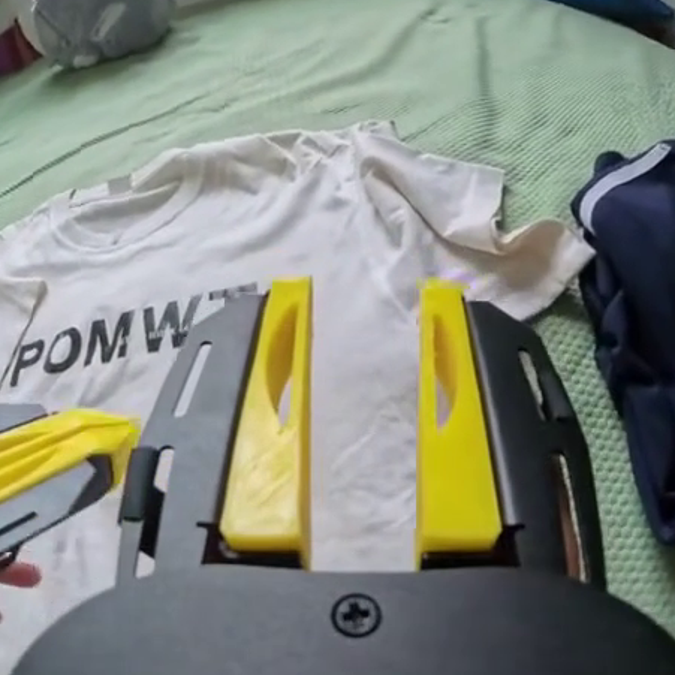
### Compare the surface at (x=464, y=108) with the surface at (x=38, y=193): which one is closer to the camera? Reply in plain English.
Between the surface at (x=464, y=108) and the surface at (x=38, y=193), the lens is nearest to the surface at (x=464, y=108).

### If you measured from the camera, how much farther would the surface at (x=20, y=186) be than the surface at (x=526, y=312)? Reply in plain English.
How much farther the surface at (x=20, y=186) is than the surface at (x=526, y=312) from the camera: 294 mm.

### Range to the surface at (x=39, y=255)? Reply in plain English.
The surface at (x=39, y=255) sits 453 mm from the camera.

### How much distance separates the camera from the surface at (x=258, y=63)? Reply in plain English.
The surface at (x=258, y=63) appears at a camera distance of 712 mm.

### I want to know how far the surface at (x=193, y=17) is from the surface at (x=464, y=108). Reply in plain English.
Going straight from the surface at (x=193, y=17) to the surface at (x=464, y=108) covers 1168 mm.

